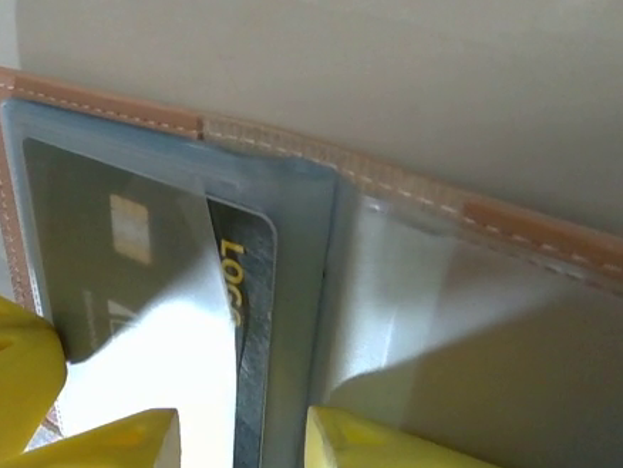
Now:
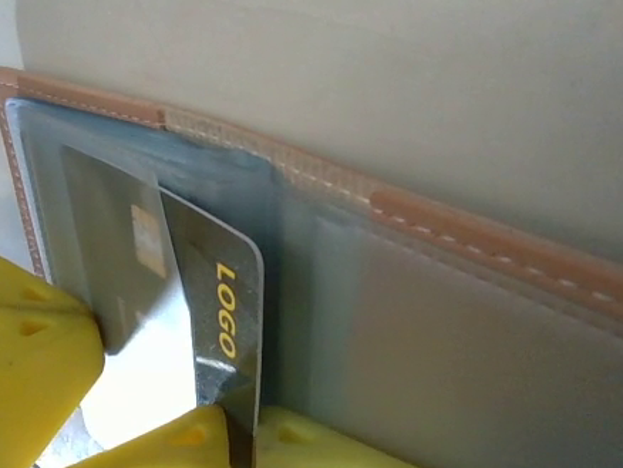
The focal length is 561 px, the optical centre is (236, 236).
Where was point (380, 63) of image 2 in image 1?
[490, 75]
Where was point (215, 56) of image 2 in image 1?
[285, 61]
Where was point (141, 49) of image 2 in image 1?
[188, 50]
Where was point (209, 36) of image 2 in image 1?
[281, 40]
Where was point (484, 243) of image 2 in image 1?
[590, 254]
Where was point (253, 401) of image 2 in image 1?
moved
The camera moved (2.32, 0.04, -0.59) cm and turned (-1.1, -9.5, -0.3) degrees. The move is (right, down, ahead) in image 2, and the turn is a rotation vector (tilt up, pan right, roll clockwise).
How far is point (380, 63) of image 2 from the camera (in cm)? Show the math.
Match in image 1: (490, 75)
Lens distortion: small
Corrected for the turn = (490, 75) rotated by (1.1, 9.5, 0.3) degrees = (615, 49)
Shift in x = 615 - 380 = 235 px
Pixels from centre = 615 - 236 = 379 px
Depth = (focal length × move right - pixels from centre × move ahead) / shift = (561 × 2.32 - 379 × (-0.59)) / 235 = (1301.52 - (-223.61)) / 235 = 1525.13 / 235 = 6.5 cm
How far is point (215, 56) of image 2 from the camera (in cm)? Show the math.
Match in image 1: (285, 61)
Lens distortion: small
Corrected for the turn = (285, 61) rotated by (1.1, 9.5, 0.3) degrees = (383, 44)
Shift in x = 383 - 215 = 168 px
Pixels from centre = 383 - 236 = 147 px
Depth = (focal length × move right - pixels from centre × move ahead) / shift = (561 × 2.32 - 147 × (-0.59)) / 168 = (1301.52 - (-86.73)) / 168 = 1388.25 / 168 = 8.3 cm
